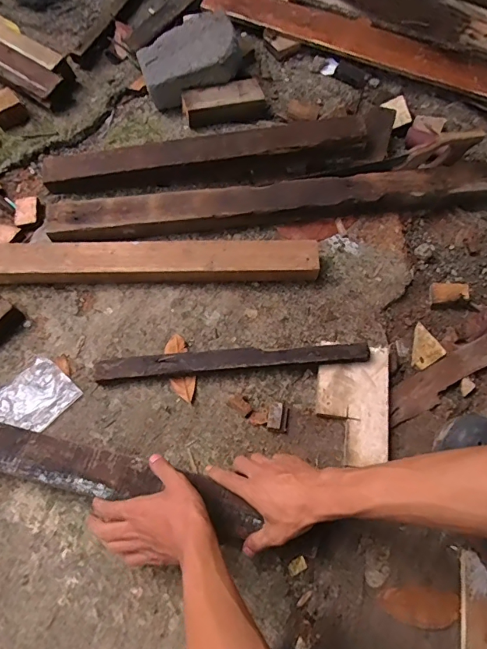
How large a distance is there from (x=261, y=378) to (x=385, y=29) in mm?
791

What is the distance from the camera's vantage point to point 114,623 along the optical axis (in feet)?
1.71

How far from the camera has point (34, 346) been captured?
2.180 ft

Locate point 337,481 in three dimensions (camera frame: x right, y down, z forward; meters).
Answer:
(0.099, 0.165, 0.450)

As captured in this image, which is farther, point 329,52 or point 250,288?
point 329,52

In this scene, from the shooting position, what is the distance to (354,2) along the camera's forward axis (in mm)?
893

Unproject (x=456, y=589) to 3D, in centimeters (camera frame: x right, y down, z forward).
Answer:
(26.7, 33.2, 53.7)

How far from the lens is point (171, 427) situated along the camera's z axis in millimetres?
619

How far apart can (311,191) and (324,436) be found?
41.6 cm

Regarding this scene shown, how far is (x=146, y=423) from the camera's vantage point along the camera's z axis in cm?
62.1

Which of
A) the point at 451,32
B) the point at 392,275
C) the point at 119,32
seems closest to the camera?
the point at 392,275

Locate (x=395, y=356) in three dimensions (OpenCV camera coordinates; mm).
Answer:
(234, 50, 658)

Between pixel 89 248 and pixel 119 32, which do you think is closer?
pixel 89 248

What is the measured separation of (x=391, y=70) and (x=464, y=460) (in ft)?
2.74

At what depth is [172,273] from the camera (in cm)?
68.2

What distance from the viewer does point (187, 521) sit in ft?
1.51

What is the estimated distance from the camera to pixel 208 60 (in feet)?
2.58

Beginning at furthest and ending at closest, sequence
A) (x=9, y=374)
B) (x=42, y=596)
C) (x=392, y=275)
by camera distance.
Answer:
(x=392, y=275)
(x=9, y=374)
(x=42, y=596)

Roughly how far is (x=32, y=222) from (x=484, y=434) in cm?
80.1

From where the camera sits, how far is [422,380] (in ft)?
2.14

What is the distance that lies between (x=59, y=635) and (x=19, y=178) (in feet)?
2.52

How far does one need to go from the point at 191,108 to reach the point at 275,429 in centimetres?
60.6

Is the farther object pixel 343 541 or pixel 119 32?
pixel 119 32
